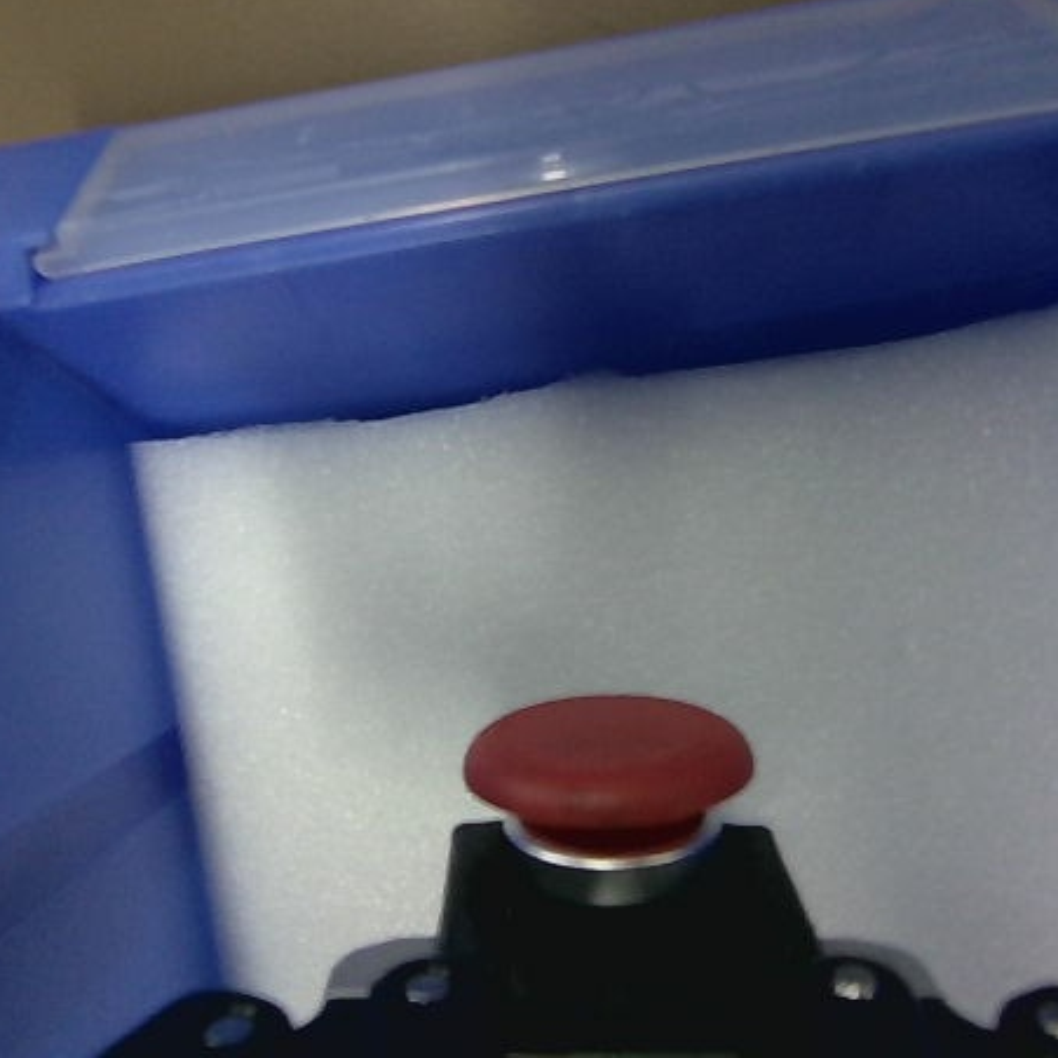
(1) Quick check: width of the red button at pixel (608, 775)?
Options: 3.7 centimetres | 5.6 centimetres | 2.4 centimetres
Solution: 3.7 centimetres
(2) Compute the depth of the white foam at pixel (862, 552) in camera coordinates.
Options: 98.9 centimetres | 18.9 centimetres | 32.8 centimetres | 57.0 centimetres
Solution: 18.9 centimetres
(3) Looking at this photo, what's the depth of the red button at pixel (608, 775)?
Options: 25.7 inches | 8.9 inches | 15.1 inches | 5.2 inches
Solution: 5.2 inches
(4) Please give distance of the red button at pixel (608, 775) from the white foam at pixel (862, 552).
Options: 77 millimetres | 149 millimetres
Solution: 77 millimetres
